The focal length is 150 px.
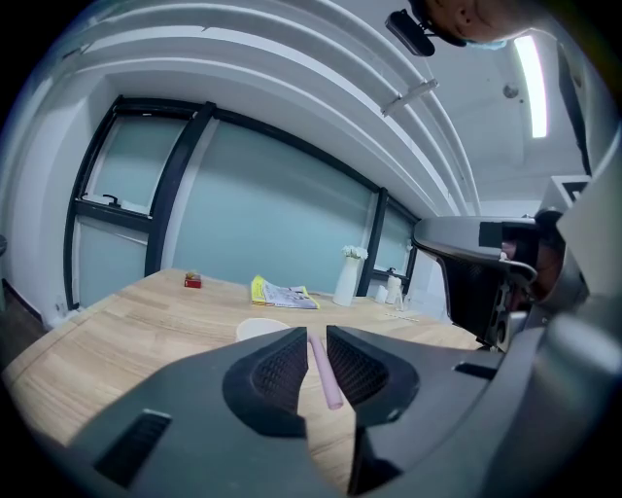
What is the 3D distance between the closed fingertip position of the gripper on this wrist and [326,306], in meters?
0.524

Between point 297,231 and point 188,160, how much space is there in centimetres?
88.2

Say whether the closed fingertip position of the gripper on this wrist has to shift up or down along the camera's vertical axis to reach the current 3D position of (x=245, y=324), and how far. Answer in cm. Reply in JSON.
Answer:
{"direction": "down", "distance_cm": 5.4}

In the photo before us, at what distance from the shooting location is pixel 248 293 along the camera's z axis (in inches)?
20.78

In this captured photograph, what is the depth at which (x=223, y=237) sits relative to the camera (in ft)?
2.775

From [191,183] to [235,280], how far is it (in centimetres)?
69.4

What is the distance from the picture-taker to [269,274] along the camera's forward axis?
1006 millimetres

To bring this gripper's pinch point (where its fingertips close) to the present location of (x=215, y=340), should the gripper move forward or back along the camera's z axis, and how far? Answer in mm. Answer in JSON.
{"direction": "forward", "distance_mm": 115}

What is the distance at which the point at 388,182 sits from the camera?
123.1 centimetres

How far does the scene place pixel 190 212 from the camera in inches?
29.14

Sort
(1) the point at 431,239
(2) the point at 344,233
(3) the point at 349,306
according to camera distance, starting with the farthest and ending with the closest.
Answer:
(2) the point at 344,233
(3) the point at 349,306
(1) the point at 431,239

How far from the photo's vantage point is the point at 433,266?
154.1 centimetres

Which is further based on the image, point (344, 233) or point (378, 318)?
point (344, 233)

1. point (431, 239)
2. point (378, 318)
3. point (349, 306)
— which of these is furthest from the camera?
point (349, 306)

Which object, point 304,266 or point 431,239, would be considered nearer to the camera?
point 431,239

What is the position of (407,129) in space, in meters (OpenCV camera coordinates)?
(0.679, -0.867, 0.759)

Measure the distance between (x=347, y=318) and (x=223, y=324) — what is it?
41.4 cm

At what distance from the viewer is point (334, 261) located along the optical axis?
1250 mm

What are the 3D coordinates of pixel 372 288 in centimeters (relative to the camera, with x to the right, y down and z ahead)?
(65.1, 41.0, 150.1)

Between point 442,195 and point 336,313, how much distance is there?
189.2cm

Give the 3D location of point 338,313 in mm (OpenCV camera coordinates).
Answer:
(102, 248, 545)

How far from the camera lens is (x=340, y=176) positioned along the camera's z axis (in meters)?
1.209

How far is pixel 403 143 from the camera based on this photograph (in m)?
0.920

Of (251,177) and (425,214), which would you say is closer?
(251,177)

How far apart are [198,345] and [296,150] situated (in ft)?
4.111

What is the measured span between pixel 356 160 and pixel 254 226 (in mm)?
951

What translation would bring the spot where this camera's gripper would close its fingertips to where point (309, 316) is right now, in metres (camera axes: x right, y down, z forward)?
(-0.019, 0.165, 0.351)
